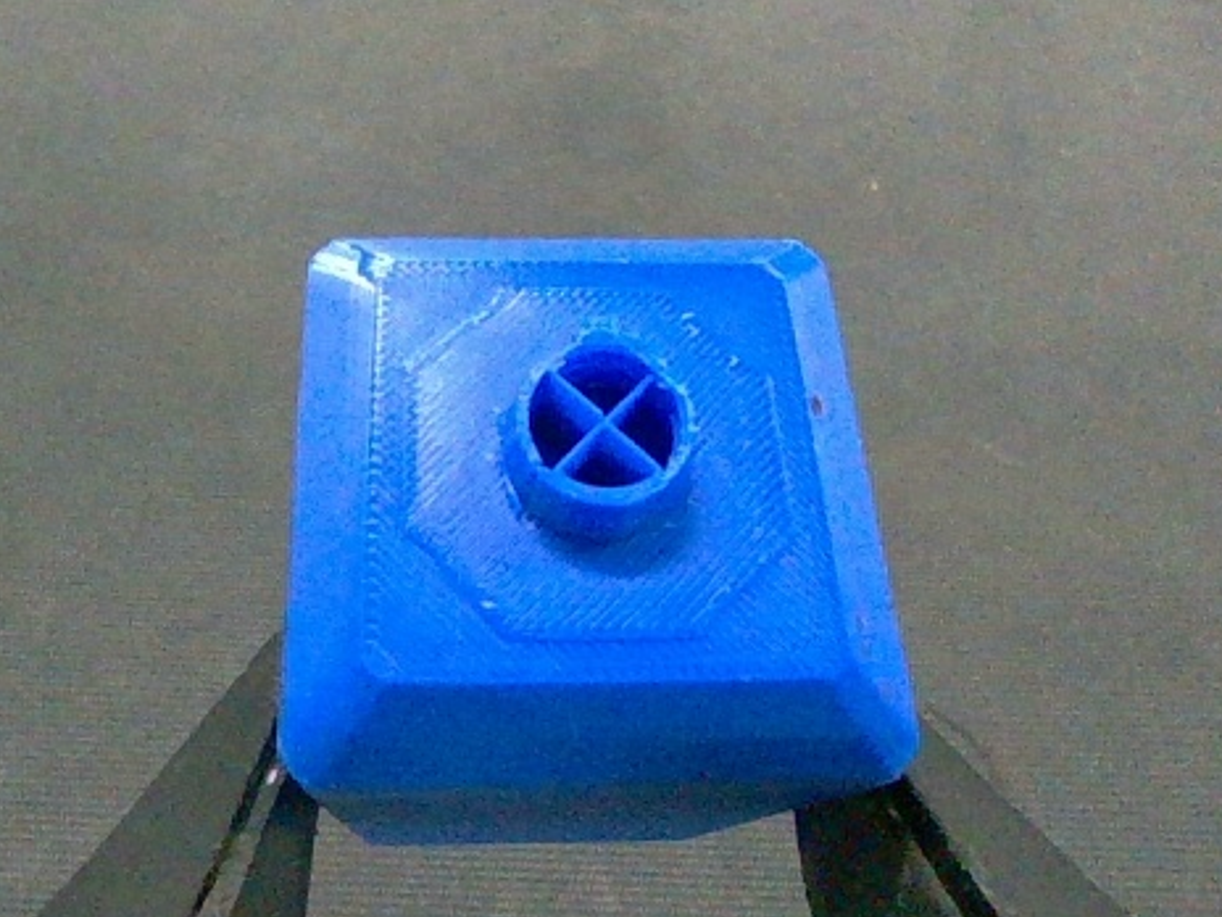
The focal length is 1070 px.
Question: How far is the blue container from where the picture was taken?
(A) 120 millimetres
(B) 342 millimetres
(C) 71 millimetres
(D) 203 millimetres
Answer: C

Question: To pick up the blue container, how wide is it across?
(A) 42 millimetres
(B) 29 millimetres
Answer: A

